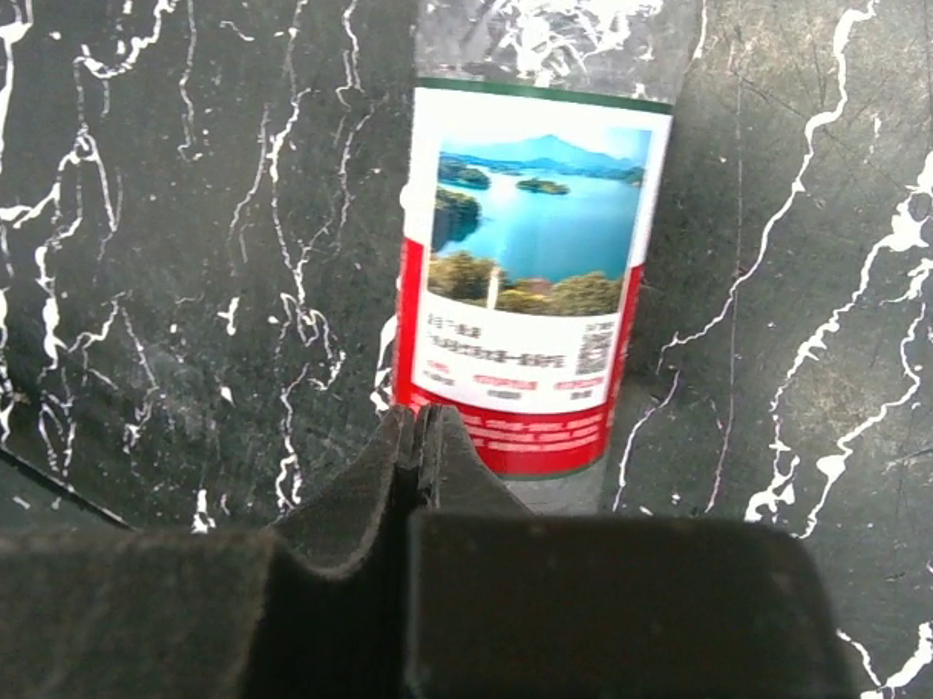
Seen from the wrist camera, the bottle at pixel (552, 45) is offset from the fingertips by 3.8 cm to the right.
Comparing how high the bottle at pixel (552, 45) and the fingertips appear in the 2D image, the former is higher.
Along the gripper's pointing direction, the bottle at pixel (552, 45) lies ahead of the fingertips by 10.3 cm.
